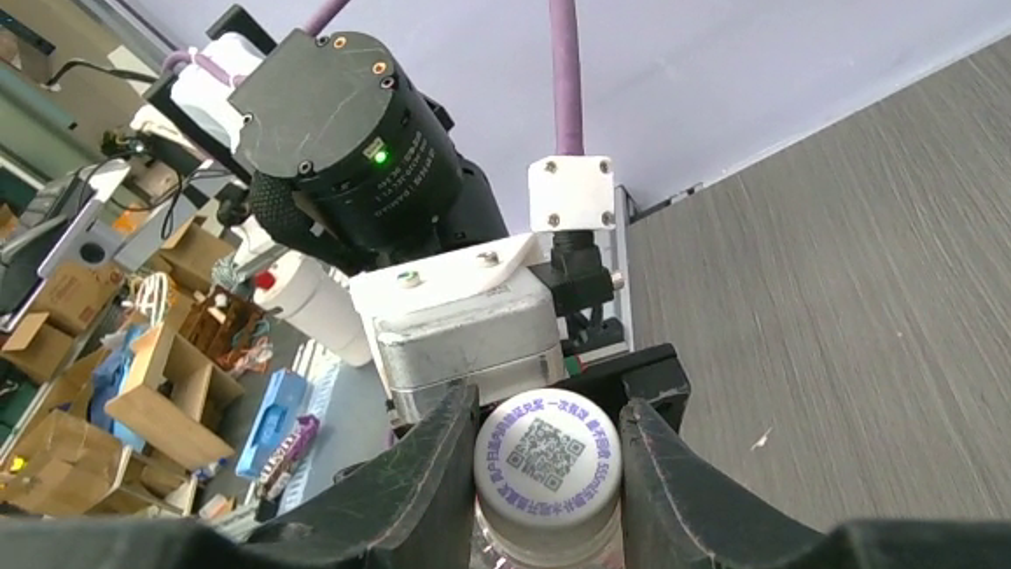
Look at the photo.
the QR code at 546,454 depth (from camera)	0.133 meters
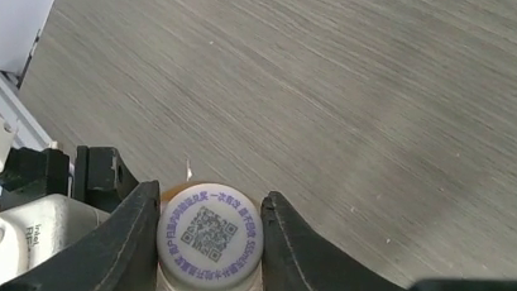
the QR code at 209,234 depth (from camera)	0.134 meters
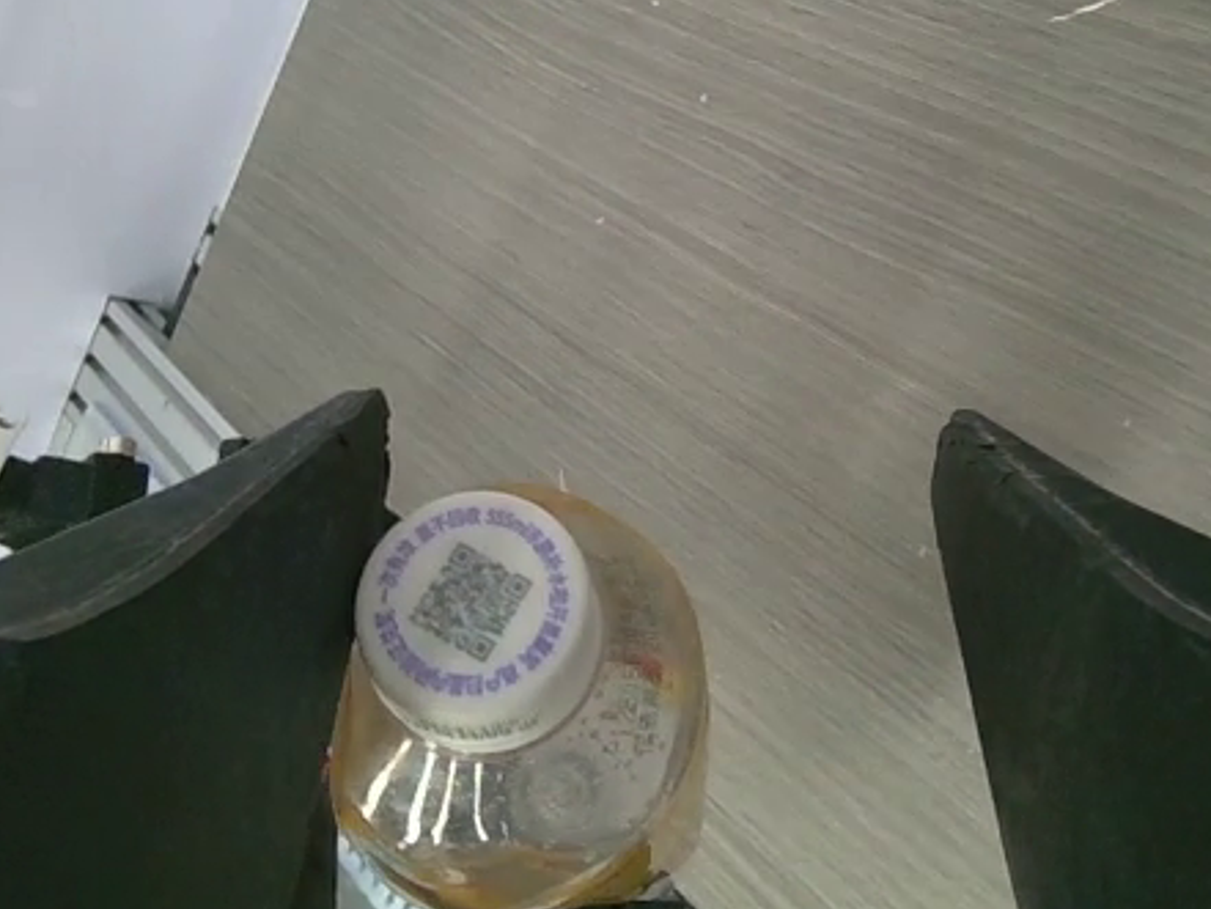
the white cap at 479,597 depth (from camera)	0.132 meters
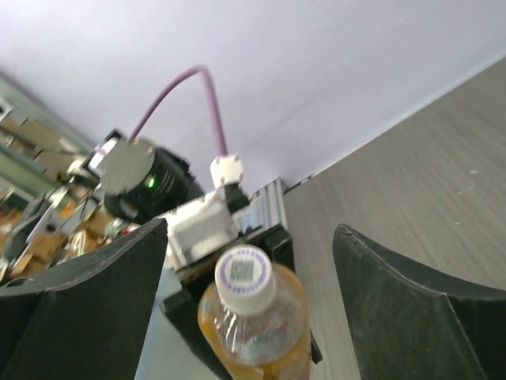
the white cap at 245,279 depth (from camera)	0.150 meters
